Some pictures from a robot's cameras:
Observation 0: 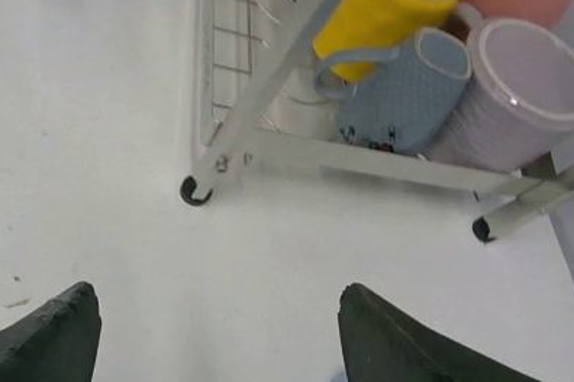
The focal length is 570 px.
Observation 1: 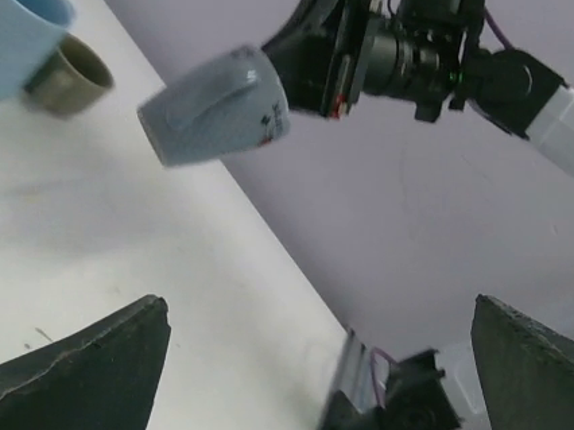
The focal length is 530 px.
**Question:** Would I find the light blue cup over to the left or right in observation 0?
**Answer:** Right.

